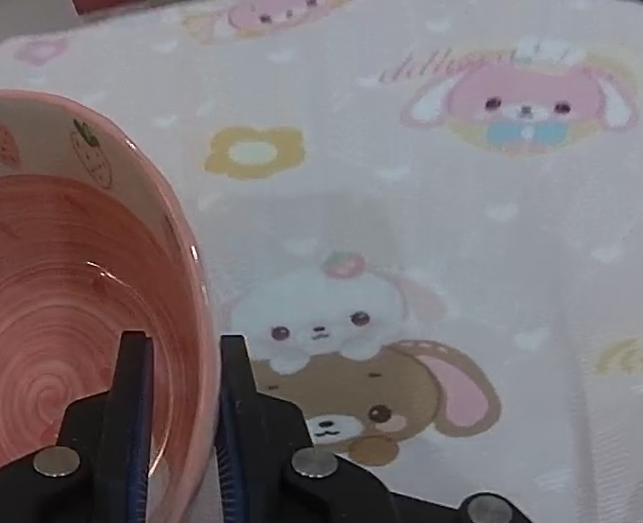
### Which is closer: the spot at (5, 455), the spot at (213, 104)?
The spot at (5, 455)

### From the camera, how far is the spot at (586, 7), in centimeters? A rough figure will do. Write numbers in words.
Twenty-one centimetres

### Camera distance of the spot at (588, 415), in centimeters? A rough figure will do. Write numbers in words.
Fifteen centimetres

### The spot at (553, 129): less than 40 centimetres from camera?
Yep

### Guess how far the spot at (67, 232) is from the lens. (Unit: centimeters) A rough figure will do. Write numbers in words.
Thirteen centimetres

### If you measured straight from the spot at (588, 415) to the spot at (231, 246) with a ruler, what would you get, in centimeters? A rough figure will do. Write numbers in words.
Thirteen centimetres

